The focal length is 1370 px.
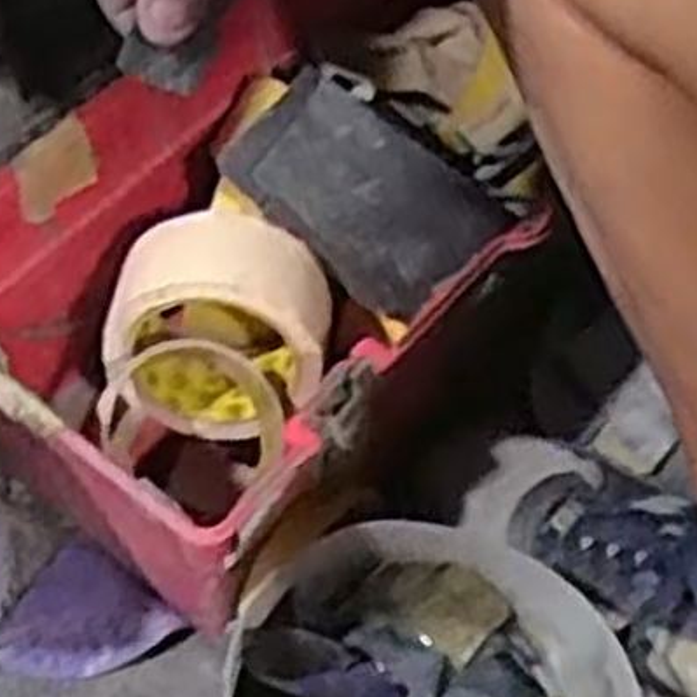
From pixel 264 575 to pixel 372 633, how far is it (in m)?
0.079

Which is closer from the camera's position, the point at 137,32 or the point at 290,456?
the point at 137,32

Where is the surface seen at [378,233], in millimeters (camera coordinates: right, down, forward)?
(14, -55, 646)

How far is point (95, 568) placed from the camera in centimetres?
65.6

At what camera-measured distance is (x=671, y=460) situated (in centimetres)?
71.4

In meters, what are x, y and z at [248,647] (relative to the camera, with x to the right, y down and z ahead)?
(-0.041, 0.124, 0.573)

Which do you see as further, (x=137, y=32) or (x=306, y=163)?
(x=306, y=163)

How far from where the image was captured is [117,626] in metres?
0.643

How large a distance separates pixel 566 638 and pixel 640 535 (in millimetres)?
68

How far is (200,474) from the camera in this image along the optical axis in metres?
0.661

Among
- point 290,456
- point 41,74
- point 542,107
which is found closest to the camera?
point 542,107

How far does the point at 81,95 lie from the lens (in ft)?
2.058

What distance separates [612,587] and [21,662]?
27.1 centimetres

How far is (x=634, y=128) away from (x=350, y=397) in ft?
0.534

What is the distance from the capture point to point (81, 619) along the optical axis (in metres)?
0.644

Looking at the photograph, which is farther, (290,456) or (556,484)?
(556,484)

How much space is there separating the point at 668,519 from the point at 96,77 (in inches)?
13.08

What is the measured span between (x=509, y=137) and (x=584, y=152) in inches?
9.49

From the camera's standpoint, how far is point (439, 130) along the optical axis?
76.3cm

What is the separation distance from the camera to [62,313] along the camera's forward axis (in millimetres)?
665

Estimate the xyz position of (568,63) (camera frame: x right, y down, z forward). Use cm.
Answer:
(7.4, -9.6, 45.8)

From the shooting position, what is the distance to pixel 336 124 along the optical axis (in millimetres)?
648

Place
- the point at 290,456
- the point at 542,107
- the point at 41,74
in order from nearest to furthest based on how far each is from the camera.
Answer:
the point at 542,107 < the point at 290,456 < the point at 41,74
